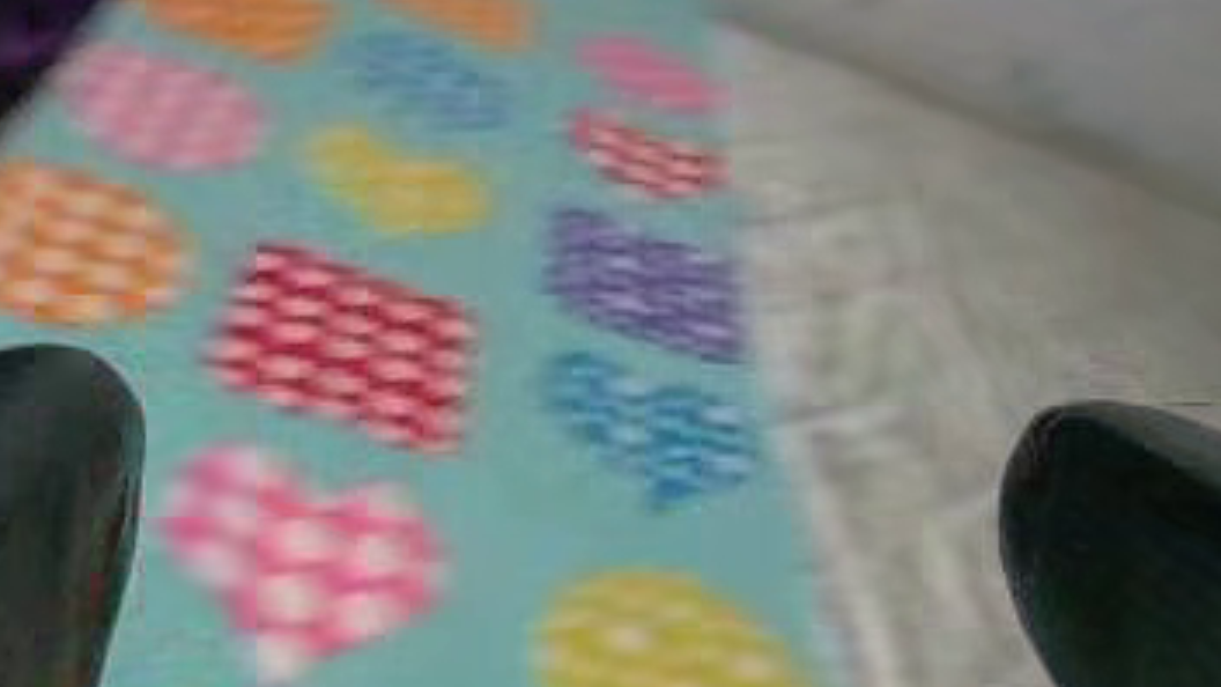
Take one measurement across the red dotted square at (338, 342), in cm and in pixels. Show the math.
Real size ≈ 13.1 cm
Endpoints: (231, 306), (467, 387)
Size in the image = sqrt((467 - 231)^2 + (387 - 306)^2) = 250 px
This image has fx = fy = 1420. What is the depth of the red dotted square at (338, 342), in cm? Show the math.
Depth = focal length * real size / size in the image = 1420 * 13.1 / 250 = 74.4 cm
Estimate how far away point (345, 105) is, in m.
0.95
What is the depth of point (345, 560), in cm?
61.9
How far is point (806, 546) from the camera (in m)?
0.75
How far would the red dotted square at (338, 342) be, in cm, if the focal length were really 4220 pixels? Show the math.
Depth = focal length * real size / size in the image = 4220 * 13.1 / 250 = 221.1 cm
